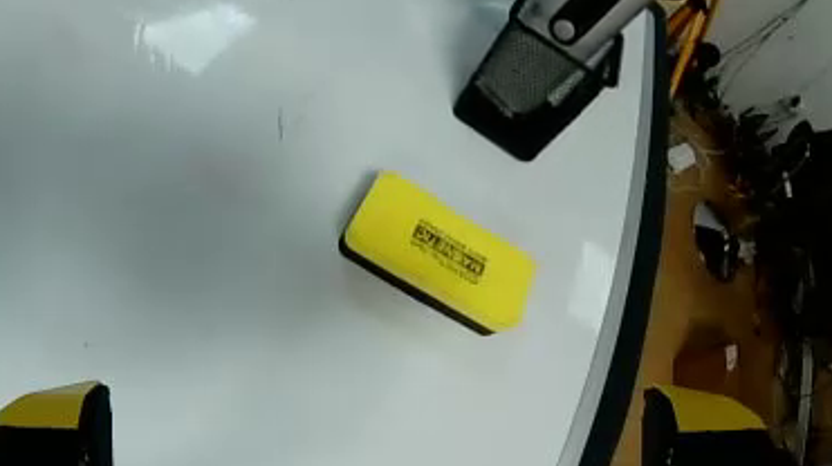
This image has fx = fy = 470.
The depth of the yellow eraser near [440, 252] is 27 centimeters.
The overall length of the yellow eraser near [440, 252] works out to 12 centimeters.
